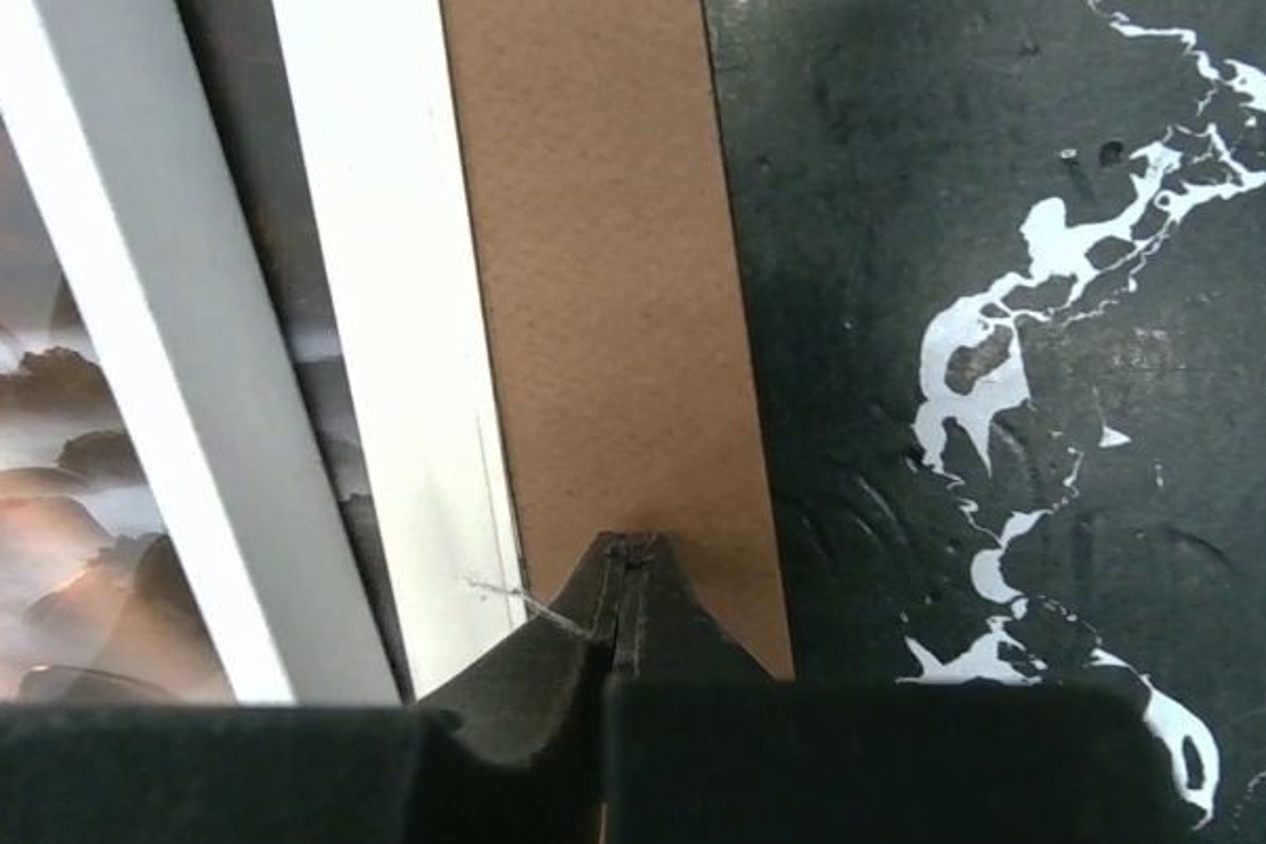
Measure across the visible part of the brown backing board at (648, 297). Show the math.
Real size ≈ 4.0 cm
Endpoints: (488, 320), (740, 285)
Size in the image = √((740 - 488)² + (320 - 285)²) = 254 px
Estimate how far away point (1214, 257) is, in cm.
12.1
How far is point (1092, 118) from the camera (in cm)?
11.8
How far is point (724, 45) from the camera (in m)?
0.123
